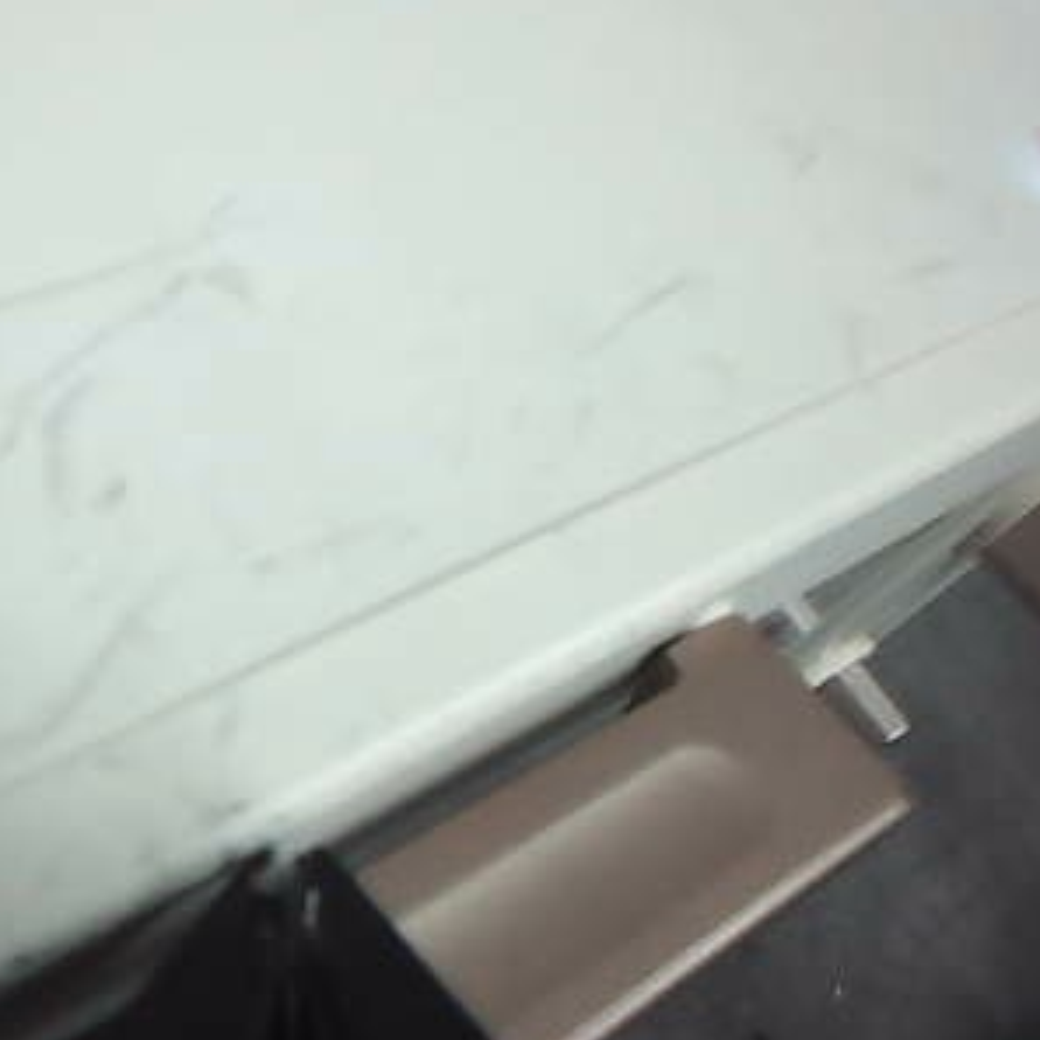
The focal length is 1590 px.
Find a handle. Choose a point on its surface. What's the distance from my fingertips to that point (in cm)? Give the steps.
Where the fingertips would meet: pixel (291, 841), depth ≈ 13.3 cm
Handle: pixel (653, 852), depth ≈ 15.0 cm
Forward = object depth − fingertip depth = 15.0 − 13.3 = 1.7 cm
Right of the fingertips ≈ 3.4 cm
Down from the fingertips ≈ 0.4 cm
Straight-line distance = √(forward² + right² + down²) = √(1.7² + 3.4² + 0.4²) = 3.8 cm
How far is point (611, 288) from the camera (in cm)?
17.5
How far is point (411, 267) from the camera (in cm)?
16.9
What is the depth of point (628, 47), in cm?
20.4
